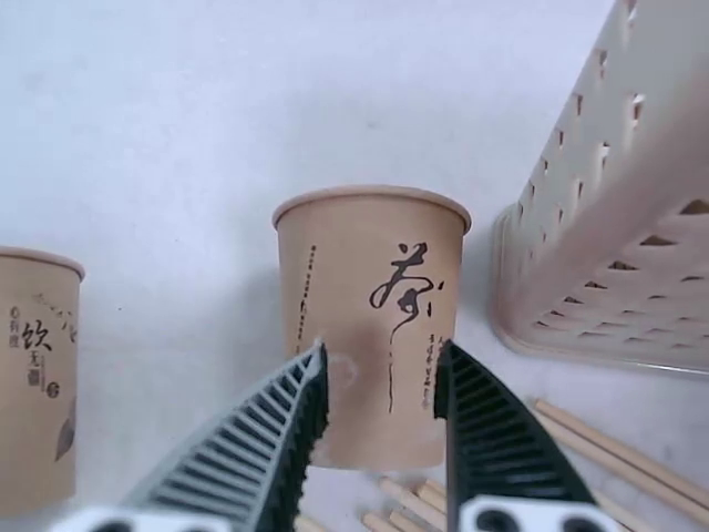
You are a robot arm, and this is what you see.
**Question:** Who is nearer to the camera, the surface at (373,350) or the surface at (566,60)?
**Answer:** The surface at (373,350) is nearer the lens.

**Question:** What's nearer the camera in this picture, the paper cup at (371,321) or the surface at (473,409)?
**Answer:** the surface at (473,409)

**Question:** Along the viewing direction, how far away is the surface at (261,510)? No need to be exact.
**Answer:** I'd estimate 3in.

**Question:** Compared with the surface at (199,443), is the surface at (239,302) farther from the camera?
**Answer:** yes

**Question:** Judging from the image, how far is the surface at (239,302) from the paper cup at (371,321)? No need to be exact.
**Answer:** 4in

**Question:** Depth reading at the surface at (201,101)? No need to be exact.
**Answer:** It's about 10in away.

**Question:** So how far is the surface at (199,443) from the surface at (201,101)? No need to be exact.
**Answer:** They're about 8in apart.

